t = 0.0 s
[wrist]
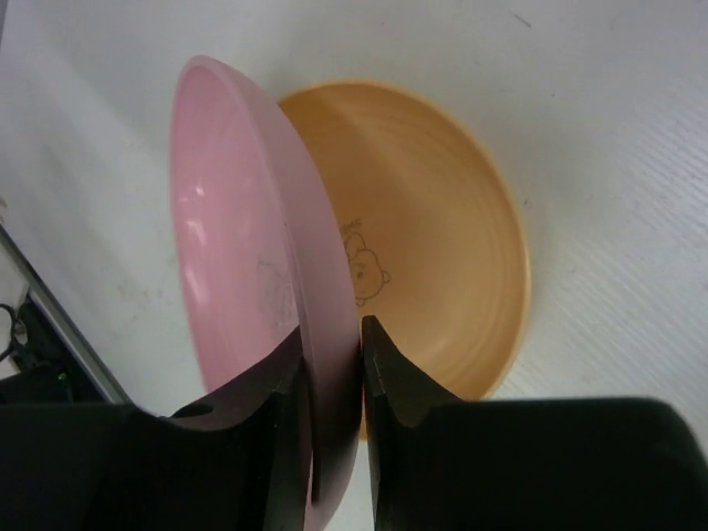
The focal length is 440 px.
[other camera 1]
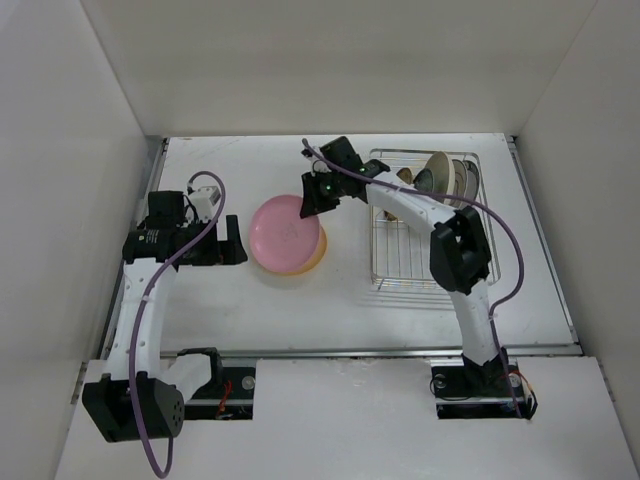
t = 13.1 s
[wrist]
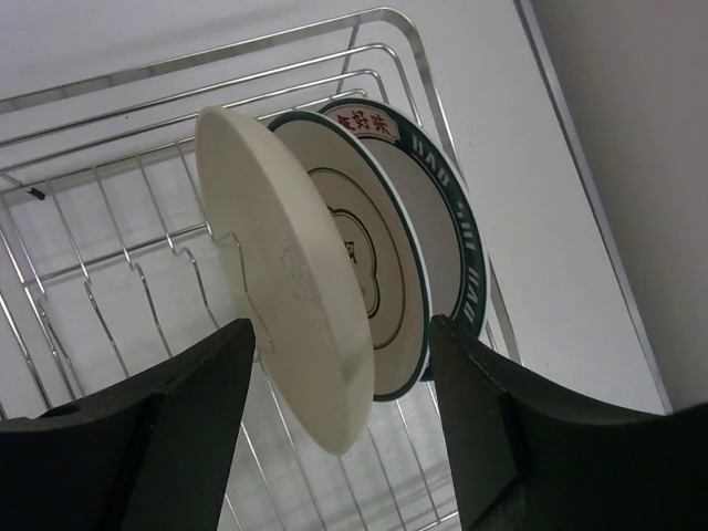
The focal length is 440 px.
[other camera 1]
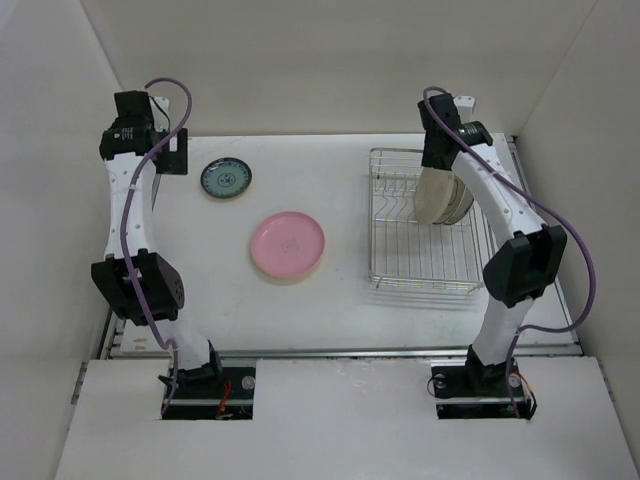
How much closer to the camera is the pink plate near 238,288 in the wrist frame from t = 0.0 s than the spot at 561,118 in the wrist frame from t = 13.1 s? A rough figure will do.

19 centimetres

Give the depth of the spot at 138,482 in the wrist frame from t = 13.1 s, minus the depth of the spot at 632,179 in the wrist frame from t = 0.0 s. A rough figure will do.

-11 centimetres

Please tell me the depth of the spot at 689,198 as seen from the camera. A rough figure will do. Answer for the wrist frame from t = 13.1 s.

38 centimetres

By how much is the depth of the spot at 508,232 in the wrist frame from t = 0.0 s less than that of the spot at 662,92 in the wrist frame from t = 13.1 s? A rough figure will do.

15 centimetres

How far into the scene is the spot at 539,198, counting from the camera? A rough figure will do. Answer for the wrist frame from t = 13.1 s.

41 centimetres

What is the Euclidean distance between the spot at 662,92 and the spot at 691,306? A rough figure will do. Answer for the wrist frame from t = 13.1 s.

20 centimetres

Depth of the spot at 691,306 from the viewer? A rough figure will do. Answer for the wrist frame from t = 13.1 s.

42 centimetres

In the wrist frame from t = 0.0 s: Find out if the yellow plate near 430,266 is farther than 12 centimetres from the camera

Yes

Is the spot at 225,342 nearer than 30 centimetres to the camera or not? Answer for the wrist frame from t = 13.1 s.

Yes

